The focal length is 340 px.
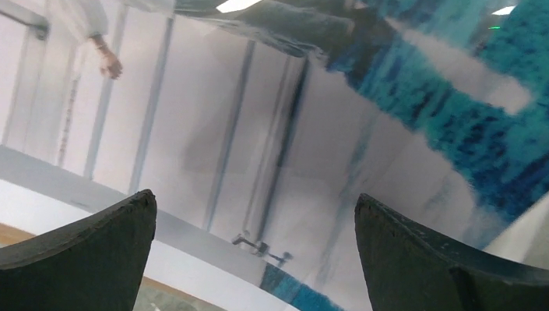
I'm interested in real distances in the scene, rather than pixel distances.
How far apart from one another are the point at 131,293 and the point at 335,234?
124 millimetres

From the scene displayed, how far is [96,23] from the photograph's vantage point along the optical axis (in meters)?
0.157

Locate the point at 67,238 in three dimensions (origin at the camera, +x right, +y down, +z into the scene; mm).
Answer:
(-56, 22, 88)

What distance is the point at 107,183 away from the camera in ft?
0.595

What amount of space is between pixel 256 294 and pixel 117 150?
0.124m

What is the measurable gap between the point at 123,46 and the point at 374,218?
0.138 metres

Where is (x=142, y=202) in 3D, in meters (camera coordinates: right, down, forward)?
(-0.051, 0.018, 0.129)

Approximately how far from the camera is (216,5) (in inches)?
6.28

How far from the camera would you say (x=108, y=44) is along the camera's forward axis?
0.524 feet

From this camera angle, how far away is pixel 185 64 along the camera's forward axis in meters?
0.166

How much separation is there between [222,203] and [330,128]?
74mm

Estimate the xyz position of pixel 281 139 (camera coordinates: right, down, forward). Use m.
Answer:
(0.004, -0.009, 0.183)

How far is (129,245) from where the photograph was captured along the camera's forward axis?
11.9 cm

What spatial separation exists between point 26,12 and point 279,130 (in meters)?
0.132

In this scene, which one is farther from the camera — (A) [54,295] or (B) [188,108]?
(B) [188,108]

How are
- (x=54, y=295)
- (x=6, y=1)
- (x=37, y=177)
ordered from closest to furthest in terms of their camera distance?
(x=54, y=295), (x=6, y=1), (x=37, y=177)

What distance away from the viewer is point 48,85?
0.162m

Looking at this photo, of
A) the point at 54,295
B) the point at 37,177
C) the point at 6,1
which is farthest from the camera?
the point at 37,177

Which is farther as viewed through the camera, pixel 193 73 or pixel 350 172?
pixel 350 172

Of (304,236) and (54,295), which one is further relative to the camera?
(304,236)

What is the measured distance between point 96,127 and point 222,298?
129 millimetres

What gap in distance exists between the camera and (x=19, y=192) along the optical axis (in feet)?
0.583

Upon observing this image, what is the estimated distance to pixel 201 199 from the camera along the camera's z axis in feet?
0.624
